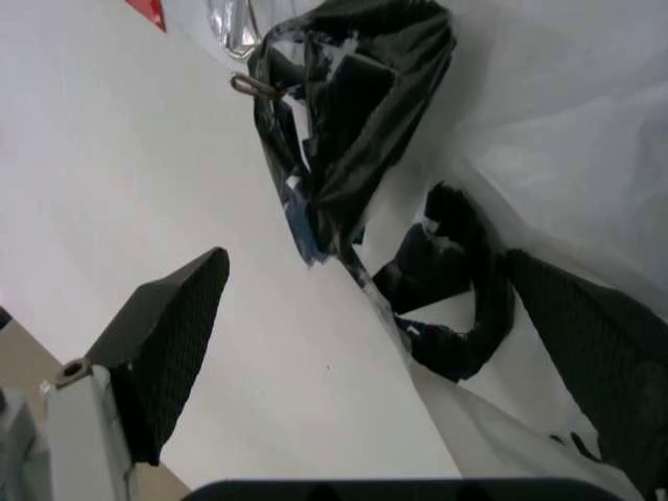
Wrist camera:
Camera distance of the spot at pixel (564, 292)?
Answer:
9.0 centimetres
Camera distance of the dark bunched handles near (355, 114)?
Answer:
9.0 centimetres
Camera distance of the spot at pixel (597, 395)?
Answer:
8.3 centimetres
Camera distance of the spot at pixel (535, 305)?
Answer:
10.4 centimetres
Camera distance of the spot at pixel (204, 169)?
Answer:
17.7 centimetres
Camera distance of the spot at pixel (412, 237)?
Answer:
11.8 centimetres
